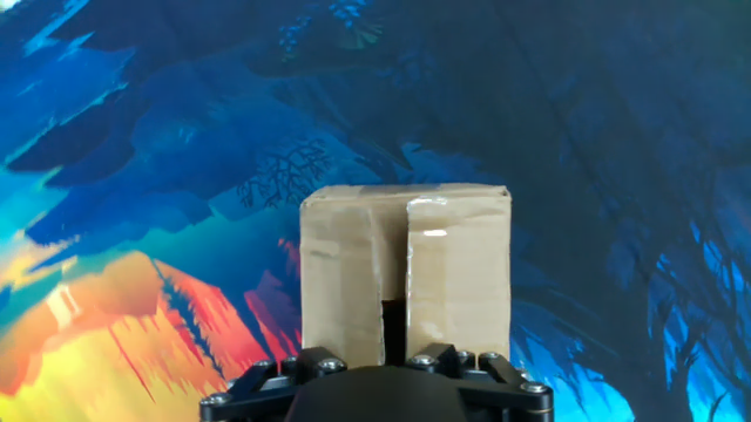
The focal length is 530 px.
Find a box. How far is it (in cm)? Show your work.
Pixel: (369, 258)
Opposite edges: (302, 278), (509, 273)
Span in the image = √((509 - 302)² + (278 - 273)²) = 207 px
True span ≈ 8.9 cm
Distance = focal length · true span / span in the image = 530 · 8.9 / 207 = 22.8 cm
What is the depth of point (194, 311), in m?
0.42
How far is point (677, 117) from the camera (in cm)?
41.1
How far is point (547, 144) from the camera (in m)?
0.41
